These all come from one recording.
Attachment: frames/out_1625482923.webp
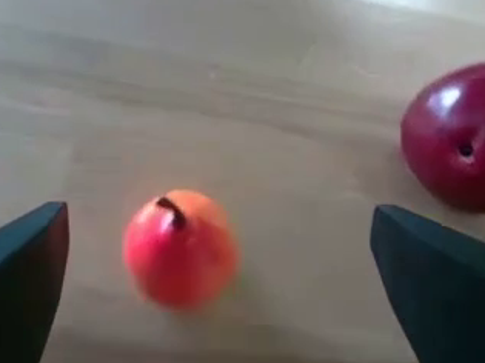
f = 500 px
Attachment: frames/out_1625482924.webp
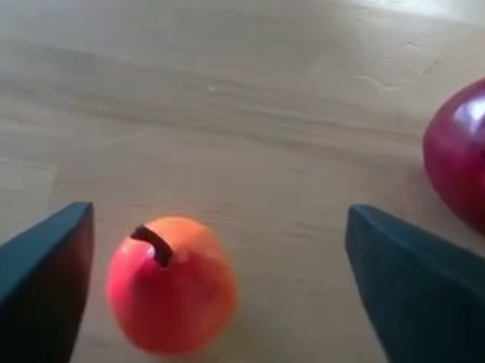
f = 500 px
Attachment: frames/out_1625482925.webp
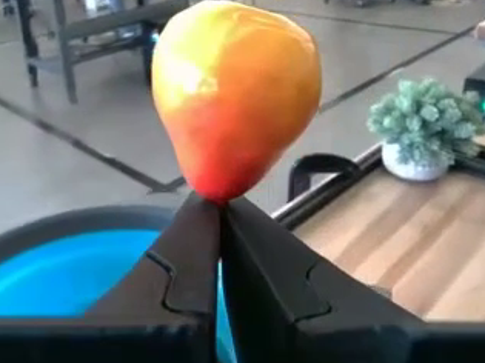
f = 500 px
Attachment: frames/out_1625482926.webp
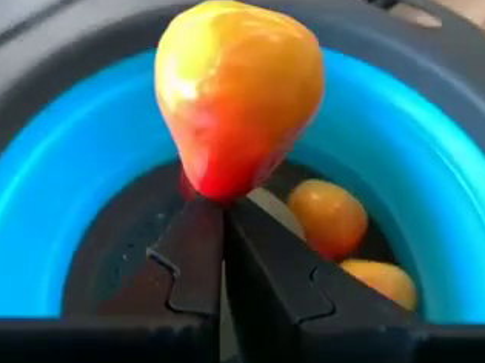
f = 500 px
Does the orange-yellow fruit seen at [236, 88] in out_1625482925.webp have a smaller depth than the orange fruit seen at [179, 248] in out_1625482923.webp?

Yes.

